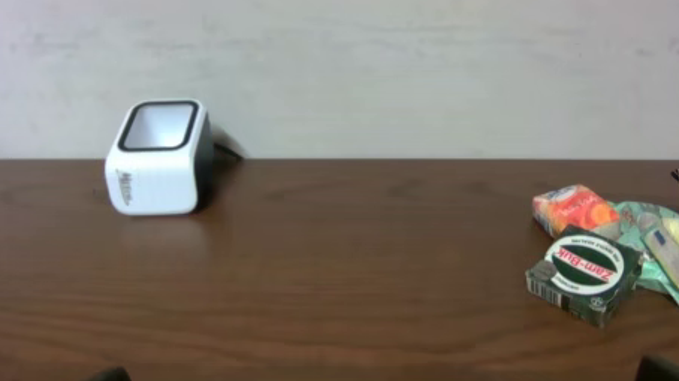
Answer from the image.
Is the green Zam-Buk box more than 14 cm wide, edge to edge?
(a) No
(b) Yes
a

